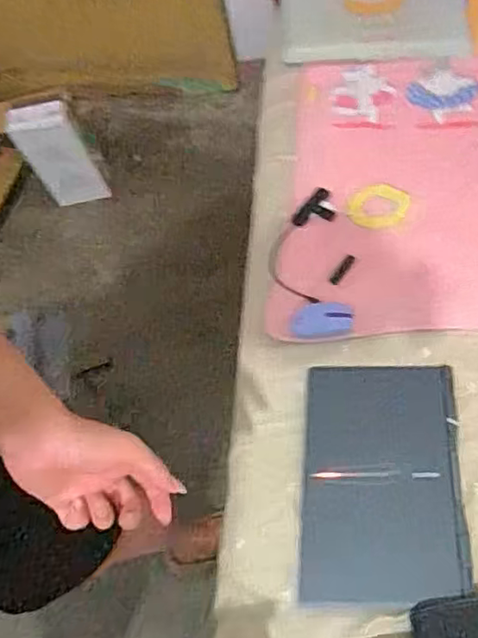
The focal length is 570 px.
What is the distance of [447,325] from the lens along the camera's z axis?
3.247 ft

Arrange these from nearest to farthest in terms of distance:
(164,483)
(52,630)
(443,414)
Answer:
1. (164,483)
2. (443,414)
3. (52,630)

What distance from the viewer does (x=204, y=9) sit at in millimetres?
1586

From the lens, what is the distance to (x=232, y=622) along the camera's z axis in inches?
34.66

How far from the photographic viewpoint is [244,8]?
155.0cm

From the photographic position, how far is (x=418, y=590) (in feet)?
2.671

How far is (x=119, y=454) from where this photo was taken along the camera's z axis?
520 millimetres

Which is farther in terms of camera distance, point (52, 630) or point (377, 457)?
point (52, 630)

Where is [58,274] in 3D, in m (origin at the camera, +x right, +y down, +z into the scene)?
(-0.492, -0.140, 1.757)

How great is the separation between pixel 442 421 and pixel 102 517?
0.576 m

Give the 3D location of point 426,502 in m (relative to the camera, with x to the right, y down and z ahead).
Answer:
(0.293, 0.277, 0.861)

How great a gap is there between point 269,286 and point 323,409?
0.818 feet

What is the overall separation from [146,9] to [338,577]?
61.20 inches

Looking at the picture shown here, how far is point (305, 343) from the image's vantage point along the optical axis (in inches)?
40.69

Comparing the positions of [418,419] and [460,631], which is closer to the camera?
[460,631]

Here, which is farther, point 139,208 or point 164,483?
point 139,208

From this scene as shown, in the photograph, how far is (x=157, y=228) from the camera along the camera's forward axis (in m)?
1.911

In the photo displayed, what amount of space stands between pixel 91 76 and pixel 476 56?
1210 mm

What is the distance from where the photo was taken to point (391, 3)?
128.3cm

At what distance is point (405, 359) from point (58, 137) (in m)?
1.200

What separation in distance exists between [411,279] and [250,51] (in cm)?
101.6

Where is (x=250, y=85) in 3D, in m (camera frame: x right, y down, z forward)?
(0.051, -0.758, 1.813)

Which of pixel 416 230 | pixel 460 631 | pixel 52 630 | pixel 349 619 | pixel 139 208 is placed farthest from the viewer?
pixel 139 208
